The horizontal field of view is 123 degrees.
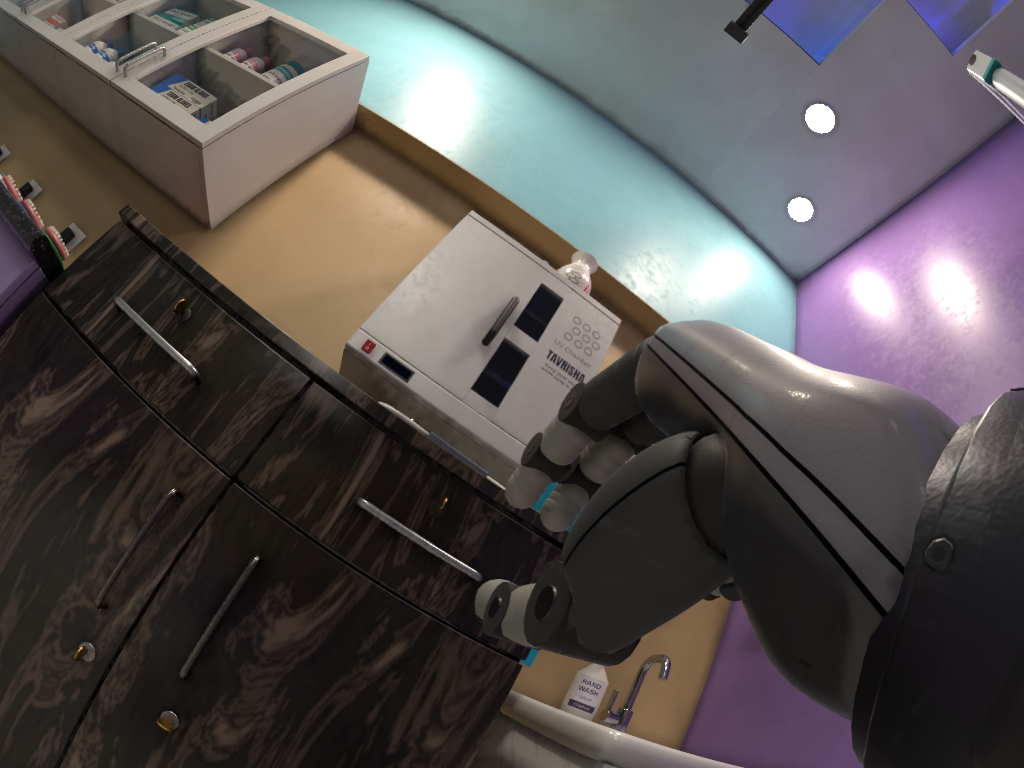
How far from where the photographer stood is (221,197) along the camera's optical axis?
0.983 meters

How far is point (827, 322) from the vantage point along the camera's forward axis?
5.249ft

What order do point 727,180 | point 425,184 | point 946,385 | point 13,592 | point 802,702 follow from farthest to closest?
point 727,180, point 425,184, point 946,385, point 802,702, point 13,592

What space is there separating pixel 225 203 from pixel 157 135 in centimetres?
26.7

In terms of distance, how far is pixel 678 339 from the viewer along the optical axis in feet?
0.346

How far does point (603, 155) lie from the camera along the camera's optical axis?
1685 millimetres

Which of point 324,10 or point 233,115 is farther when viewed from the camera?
point 324,10

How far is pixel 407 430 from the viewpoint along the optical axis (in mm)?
556

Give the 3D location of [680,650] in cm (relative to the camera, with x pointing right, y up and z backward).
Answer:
(45.7, -72.4, -110.4)

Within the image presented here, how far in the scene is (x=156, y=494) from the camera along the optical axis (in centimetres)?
41.1

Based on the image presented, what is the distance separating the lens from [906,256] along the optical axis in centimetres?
129.9

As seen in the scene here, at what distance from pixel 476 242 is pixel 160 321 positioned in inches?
28.97

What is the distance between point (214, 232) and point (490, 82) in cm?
119.2

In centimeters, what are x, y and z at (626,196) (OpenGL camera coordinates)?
(41.8, 68.5, -162.3)

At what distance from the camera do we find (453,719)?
0.445 metres

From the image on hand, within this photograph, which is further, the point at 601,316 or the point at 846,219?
the point at 846,219

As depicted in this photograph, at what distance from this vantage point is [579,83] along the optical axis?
177.6 centimetres

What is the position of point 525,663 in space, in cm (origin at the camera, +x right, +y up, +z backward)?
(2.8, -58.5, -88.4)

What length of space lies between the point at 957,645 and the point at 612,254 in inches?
59.48

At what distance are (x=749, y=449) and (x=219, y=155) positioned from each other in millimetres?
1196

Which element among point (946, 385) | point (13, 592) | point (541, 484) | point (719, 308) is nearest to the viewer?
point (541, 484)

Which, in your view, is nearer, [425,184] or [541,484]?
[541,484]

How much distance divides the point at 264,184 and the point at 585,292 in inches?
36.92
